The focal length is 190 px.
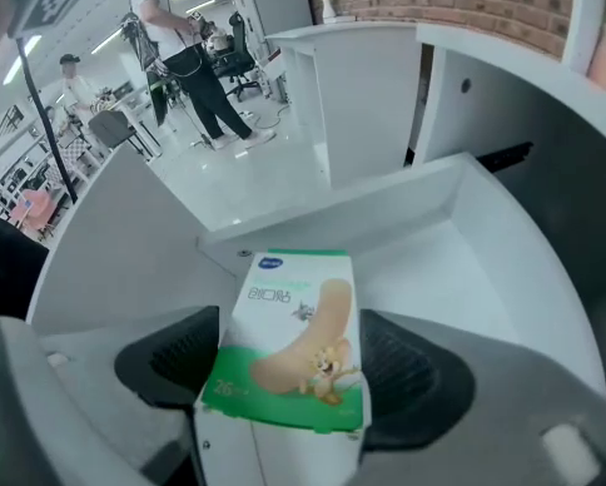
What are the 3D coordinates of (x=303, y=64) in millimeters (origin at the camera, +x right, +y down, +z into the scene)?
(15, -817, 655)

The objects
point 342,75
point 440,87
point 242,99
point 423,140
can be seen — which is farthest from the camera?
point 242,99

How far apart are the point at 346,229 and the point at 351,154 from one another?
2.666ft

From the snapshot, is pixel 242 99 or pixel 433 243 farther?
pixel 242 99

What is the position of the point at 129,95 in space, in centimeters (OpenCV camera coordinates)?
(-197.8, -161.2, 127.3)

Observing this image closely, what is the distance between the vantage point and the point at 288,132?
4.608 feet

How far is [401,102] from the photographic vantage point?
0.65 metres

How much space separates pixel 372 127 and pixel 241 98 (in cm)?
236.8

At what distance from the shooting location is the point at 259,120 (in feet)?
5.31

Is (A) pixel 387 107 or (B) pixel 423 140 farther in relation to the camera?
(A) pixel 387 107

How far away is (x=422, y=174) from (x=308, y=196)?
90.4 cm

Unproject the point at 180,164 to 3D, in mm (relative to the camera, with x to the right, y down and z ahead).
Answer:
(-1141, -707, 1477)

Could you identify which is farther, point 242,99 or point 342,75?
point 242,99

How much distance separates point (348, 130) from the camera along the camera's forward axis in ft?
2.43

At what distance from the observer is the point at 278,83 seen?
1.61 meters

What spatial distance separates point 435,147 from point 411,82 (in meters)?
0.79

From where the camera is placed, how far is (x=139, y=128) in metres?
1.41

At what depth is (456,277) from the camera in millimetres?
175

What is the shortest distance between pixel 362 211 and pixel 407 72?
0.84 metres

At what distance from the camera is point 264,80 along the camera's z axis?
180.2 cm

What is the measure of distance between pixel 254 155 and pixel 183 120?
2.02 metres

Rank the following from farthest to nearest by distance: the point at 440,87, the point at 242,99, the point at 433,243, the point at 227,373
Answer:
the point at 242,99
the point at 433,243
the point at 440,87
the point at 227,373

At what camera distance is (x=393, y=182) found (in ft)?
0.49
